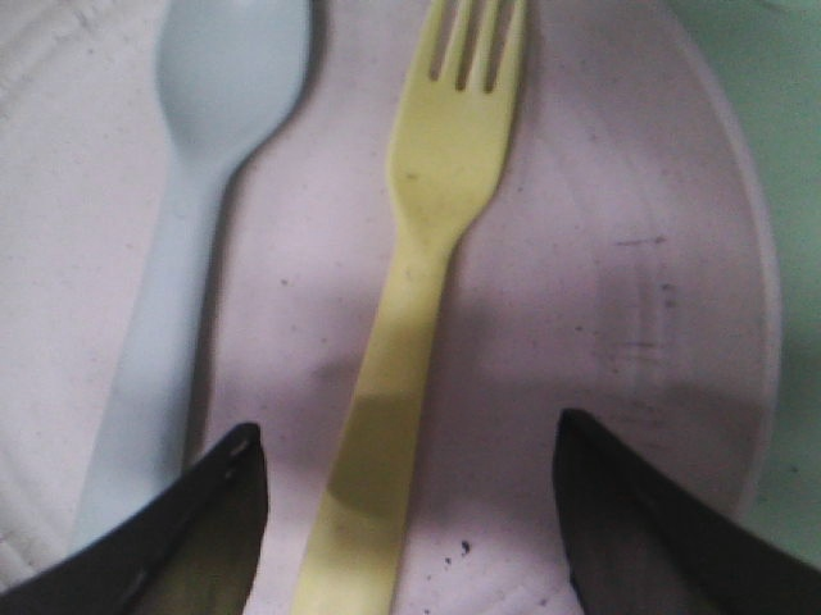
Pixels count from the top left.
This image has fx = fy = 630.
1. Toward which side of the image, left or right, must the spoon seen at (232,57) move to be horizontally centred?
Right
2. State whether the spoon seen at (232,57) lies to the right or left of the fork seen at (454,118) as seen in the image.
Left
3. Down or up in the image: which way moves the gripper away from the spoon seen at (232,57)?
Down
